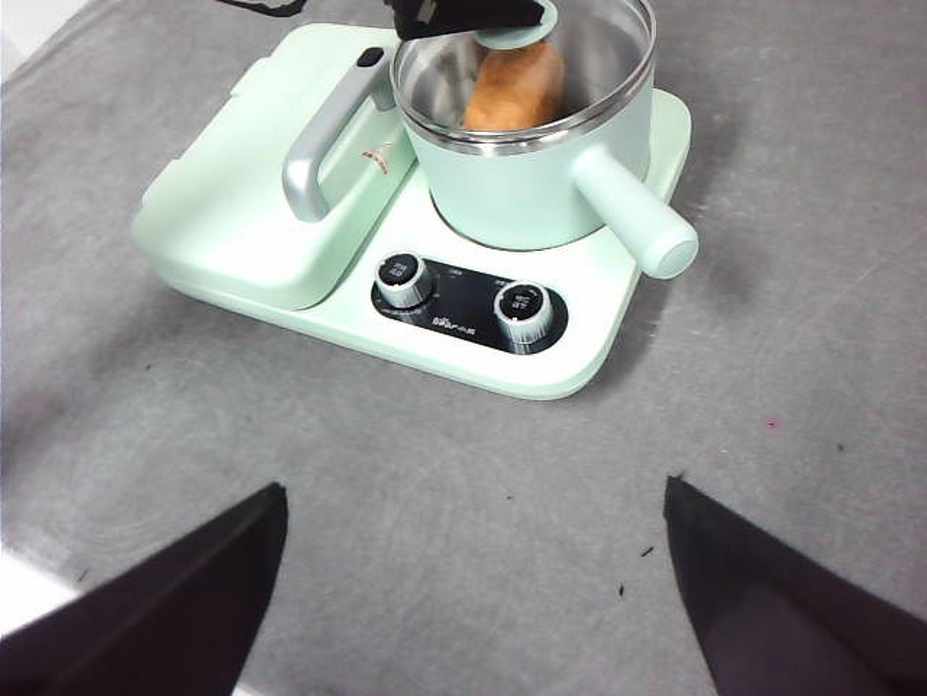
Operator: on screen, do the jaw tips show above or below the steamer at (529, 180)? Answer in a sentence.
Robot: The jaw tips appear below the steamer at (529, 180) in the shot.
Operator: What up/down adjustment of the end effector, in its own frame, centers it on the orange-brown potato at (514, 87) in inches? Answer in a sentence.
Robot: The gripper's vertical error to the orange-brown potato at (514, 87), expressed in its own frame, is 2.9in up.
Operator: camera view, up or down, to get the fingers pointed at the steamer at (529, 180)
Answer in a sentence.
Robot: From the wrist cam's viewpoint, getting the tool on the steamer at (529, 180) means going up.
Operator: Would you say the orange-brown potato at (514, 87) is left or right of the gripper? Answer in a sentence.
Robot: Measured against the claw, the orange-brown potato at (514, 87) lies right.
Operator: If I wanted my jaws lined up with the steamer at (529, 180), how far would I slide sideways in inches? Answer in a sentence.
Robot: Measured sideways from the fingers, the position of the steamer at (529, 180) is 1.2in to the right.
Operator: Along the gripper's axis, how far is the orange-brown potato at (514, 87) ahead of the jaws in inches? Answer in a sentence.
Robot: Along where the gripper points, the separation between its tips and the orange-brown potato at (514, 87) is 12.1in.
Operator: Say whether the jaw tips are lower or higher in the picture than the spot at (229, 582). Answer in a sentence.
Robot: In the picture, the jaw tips appear higher than the spot at (229, 582).
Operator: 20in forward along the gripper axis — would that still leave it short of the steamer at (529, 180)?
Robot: No.
